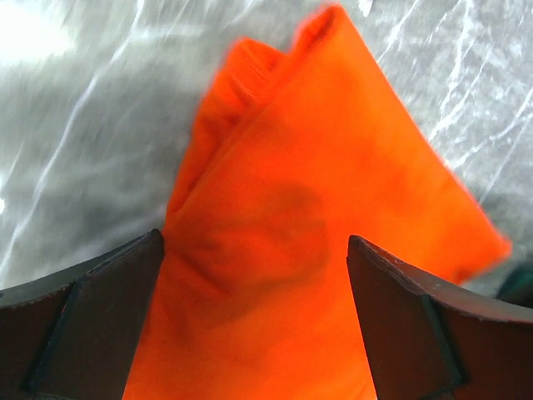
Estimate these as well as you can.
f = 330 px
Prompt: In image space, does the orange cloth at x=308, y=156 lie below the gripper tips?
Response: no

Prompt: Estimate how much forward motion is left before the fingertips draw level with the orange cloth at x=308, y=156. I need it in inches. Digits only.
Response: 1.8

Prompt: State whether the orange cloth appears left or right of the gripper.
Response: right

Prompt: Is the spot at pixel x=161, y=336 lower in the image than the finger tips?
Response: yes

